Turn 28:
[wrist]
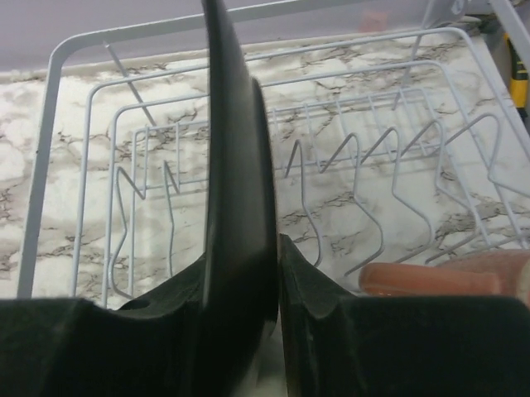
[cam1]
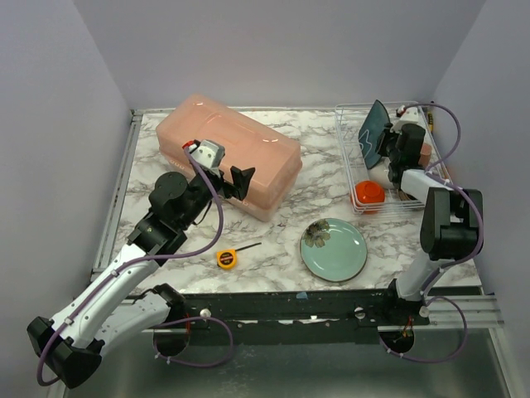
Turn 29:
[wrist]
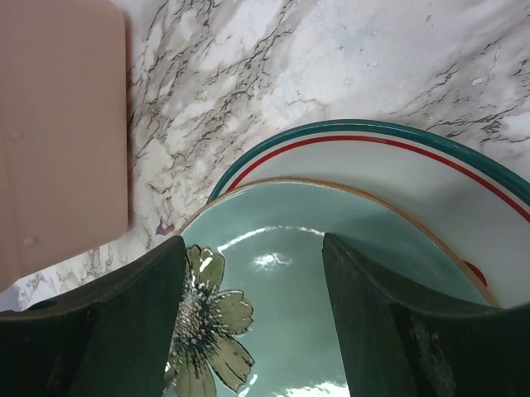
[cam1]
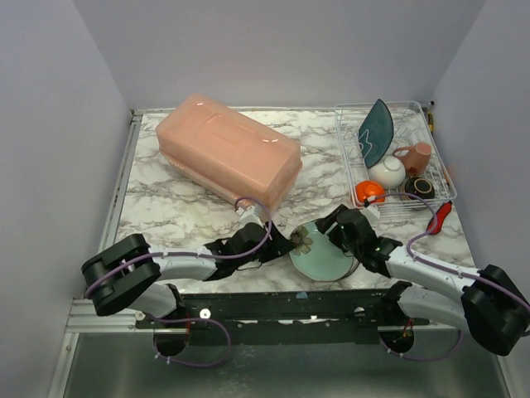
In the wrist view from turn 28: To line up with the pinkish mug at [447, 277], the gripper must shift right.
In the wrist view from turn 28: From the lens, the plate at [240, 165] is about 9.5 centimeters away.
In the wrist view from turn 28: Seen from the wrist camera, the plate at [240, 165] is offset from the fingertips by 0.2 centimeters left.
